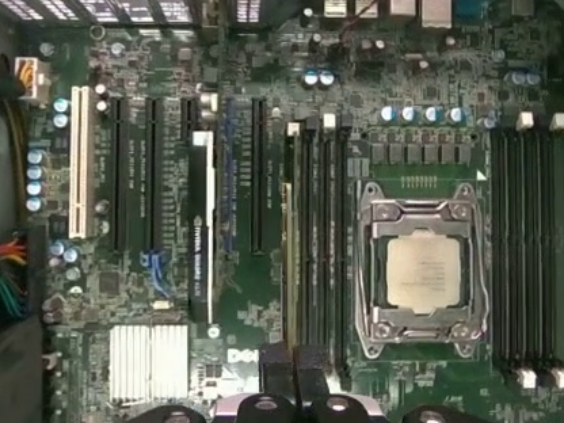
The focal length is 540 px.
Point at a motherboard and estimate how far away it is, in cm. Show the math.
Pixel: (320, 185)
Edges: (51, 235), (558, 226)
Span in pixels = √((558 - 51)² + (235 - 226)²) = 507 px
Physical span ≈ 29.9 cm
Depth = focal length · physical span / span in pixels = 540 · 29.9 / 507 = 31.8 cm
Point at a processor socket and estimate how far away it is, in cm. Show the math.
Pixel: (419, 262)
Edges: (421, 199), (421, 340)
Span in pixels = 340 - 199 = 141 px
Physical span ≈ 8.2 cm
Depth = focal length · physical span / span in pixels = 540 · 8.2 / 141 = 31.4 cm
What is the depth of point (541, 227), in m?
0.321
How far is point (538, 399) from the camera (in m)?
0.318
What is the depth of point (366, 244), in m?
0.316
